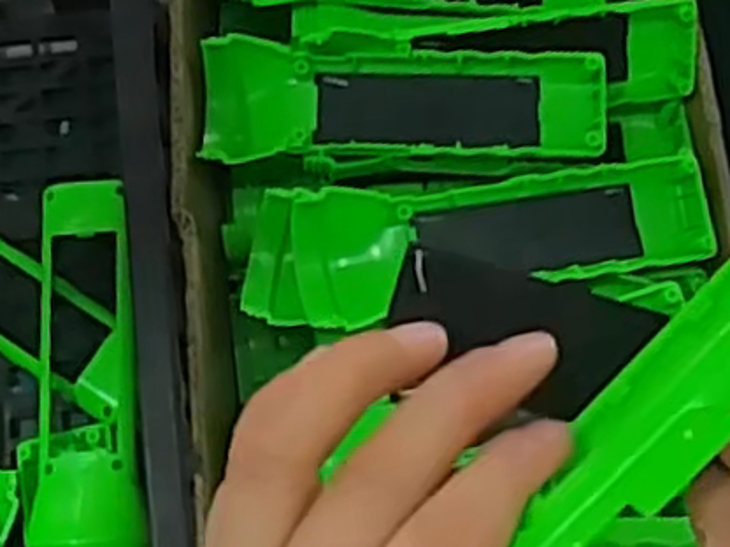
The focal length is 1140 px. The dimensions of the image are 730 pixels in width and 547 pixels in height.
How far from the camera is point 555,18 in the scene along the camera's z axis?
0.471 metres

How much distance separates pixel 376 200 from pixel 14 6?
24.4cm

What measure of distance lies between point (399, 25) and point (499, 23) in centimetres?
4.2

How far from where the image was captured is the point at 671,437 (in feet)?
0.701

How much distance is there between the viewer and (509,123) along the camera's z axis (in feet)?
1.558

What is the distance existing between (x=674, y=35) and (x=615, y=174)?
0.075 meters

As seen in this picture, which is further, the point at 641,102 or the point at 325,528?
the point at 641,102

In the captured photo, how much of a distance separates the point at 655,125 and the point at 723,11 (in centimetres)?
13.4

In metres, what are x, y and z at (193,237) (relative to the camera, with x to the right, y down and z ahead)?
(-0.068, -0.014, 0.456)

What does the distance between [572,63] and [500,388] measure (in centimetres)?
25.6

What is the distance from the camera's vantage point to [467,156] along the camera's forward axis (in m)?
0.466

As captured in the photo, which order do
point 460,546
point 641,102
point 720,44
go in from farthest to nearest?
point 720,44 → point 641,102 → point 460,546

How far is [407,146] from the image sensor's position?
1.528 ft

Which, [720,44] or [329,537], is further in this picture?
[720,44]

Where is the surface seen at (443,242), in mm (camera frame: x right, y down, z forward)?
(31, -12, 448)

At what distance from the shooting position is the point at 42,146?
1.792 feet

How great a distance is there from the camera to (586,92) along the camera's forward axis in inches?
18.47

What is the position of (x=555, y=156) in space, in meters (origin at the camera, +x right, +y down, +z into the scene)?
(0.077, -0.047, 0.463)

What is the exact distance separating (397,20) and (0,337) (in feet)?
0.731

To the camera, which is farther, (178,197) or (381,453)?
(178,197)

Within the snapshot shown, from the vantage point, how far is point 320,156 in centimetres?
46.7

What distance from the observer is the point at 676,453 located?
0.214m

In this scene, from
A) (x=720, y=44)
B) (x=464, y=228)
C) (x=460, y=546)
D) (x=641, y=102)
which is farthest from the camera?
(x=720, y=44)
